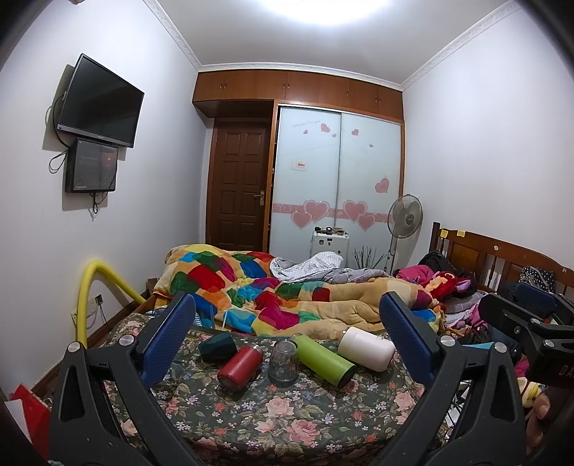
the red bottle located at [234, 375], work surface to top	5.9 centimeters
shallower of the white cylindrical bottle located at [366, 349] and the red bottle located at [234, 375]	the red bottle
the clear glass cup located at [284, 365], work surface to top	8.4 centimeters
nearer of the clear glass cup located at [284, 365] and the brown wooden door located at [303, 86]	the clear glass cup
